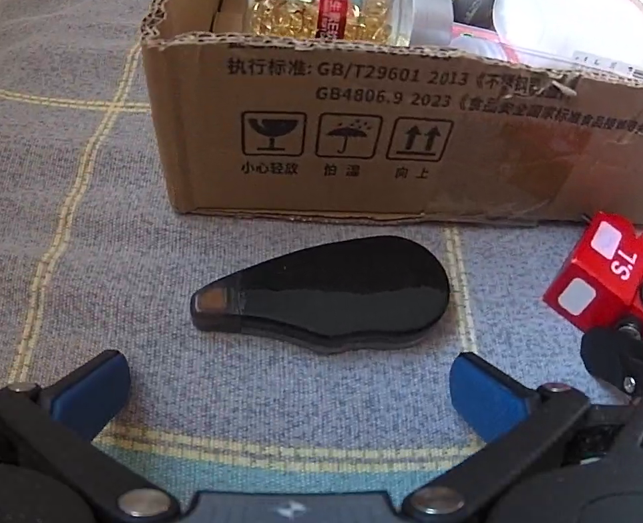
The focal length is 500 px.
What is the depth value of the surface at (507, 465)? (in m) Answer: Roughly 0.070 m
what is distance between the surface at (515, 127) and the box at pixel (430, 137)
(in m) Answer: Roughly 0.031 m
Let me check the distance from the surface at (507, 465) to the surface at (314, 402). (in m) Answer: Roughly 0.090 m
Work out how far the box at pixel (430, 137) is from the camera's viewpoint. (in m) Answer: Roughly 0.159 m
Along the viewing direction, how far away is the surface at (533, 324)? (in m) Answer: Roughly 0.180 m
Check which of the surface at (481, 27) and the surface at (402, 35) is farther from the camera. Answer: The surface at (481, 27)
Give me the depth of the surface at (314, 402). (in m) Answer: Roughly 0.153 m
I'd like to know the distance between the surface at (481, 27) and the surface at (467, 68). (in m) Answer: Roughly 0.159 m
